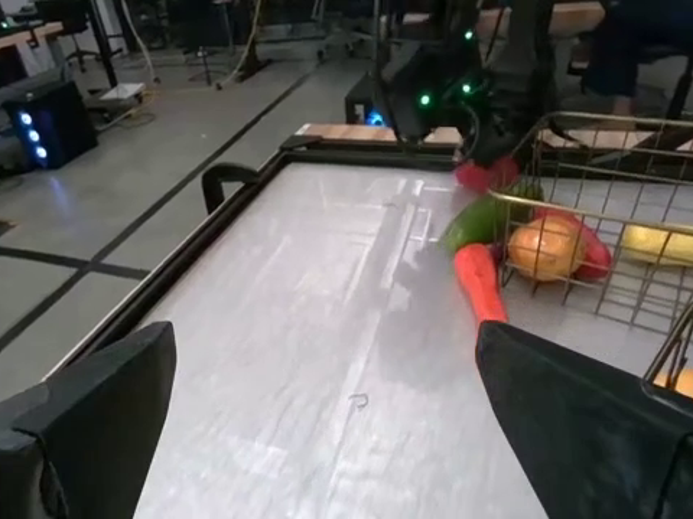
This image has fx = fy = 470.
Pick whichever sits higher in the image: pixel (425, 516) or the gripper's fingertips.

In the image, the gripper's fingertips appear higher than pixel (425, 516).

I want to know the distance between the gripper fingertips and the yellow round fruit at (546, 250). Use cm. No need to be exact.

The yellow round fruit at (546, 250) is 42 cm away.

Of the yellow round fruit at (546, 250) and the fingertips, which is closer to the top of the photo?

The yellow round fruit at (546, 250) is closer to the top edge than the fingertips.

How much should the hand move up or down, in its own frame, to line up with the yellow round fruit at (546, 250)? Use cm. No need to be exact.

The TCP, moving up or down in the gripper's frame to center on the yellow round fruit at (546, 250), needs to go 9 cm down.

